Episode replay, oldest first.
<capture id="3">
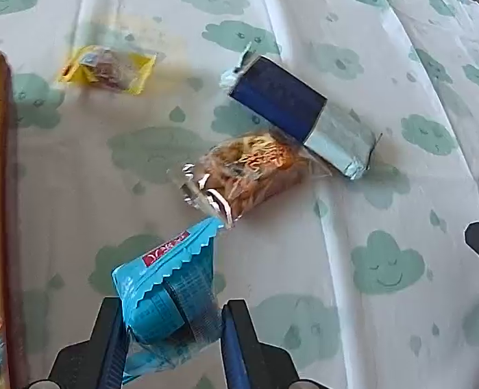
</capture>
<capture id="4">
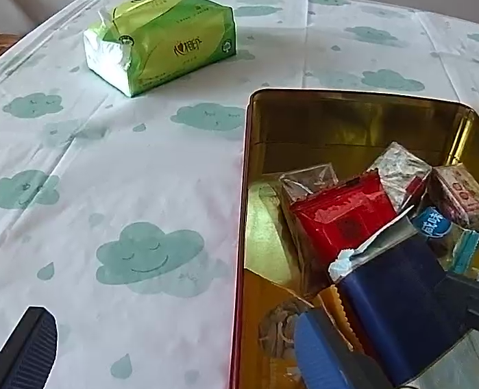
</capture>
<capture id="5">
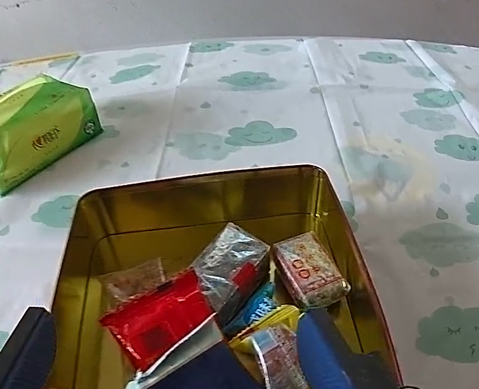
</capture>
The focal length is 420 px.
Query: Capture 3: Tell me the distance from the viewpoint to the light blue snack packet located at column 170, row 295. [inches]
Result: 4.3 in.
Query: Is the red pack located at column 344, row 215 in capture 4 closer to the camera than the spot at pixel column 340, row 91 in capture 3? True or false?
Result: True.
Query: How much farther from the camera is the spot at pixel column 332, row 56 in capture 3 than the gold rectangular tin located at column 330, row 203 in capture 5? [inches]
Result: 3.5 in.
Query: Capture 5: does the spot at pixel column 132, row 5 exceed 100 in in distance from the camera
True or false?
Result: False.
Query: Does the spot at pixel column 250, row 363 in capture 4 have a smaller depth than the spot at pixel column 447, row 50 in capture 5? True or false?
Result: True.
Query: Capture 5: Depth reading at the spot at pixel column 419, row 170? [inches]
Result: 14.3 in.
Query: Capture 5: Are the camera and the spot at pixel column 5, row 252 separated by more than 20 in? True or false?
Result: False.
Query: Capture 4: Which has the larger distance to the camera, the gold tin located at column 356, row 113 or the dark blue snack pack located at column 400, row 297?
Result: The gold tin.
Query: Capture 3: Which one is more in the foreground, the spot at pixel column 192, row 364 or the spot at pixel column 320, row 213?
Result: The spot at pixel column 192, row 364.
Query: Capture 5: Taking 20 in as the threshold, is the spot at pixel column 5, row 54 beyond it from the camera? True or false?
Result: True.
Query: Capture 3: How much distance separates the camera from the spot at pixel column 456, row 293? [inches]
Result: 11.2 in.
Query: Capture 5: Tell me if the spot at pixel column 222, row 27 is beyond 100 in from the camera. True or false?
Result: False.
